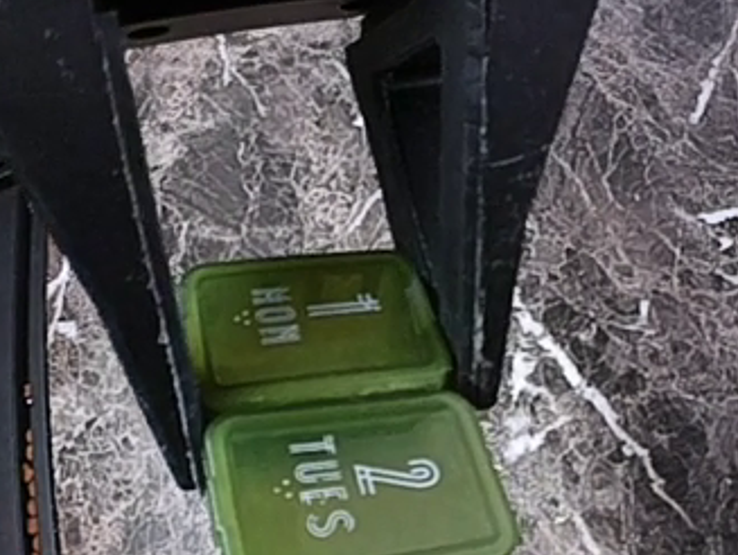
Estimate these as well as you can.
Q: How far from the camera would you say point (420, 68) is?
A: 12.5 centimetres
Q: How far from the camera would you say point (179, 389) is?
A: 10.0 centimetres
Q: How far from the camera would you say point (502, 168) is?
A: 10.4 centimetres
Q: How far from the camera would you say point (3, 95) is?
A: 7.9 centimetres
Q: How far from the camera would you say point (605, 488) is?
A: 26.0 centimetres
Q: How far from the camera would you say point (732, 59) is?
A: 34.7 centimetres
